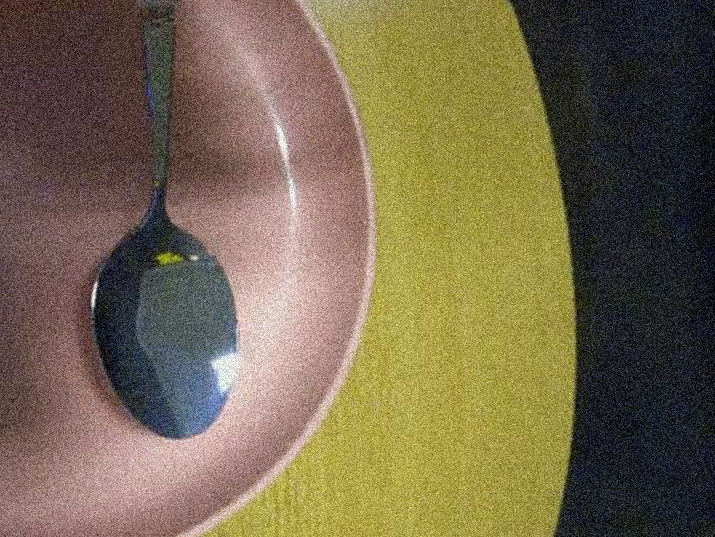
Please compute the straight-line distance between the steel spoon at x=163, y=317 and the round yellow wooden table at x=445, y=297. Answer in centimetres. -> 17.1 cm
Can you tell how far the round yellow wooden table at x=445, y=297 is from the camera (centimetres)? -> 28.9 cm
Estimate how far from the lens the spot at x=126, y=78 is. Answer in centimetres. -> 14.8 cm
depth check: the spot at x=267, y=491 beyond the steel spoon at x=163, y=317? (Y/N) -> Y
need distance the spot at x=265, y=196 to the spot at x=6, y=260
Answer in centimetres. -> 8.5 cm
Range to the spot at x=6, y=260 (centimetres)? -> 12.3 cm
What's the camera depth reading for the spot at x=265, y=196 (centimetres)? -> 18.2 cm
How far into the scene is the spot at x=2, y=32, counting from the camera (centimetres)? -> 11.9 cm
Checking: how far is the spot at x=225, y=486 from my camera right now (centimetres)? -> 14.4 cm
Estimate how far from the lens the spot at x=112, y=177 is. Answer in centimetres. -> 14.5 cm
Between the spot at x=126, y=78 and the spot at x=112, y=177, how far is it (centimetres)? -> 3.5 cm
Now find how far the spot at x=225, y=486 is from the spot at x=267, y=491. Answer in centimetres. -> 6.0 cm
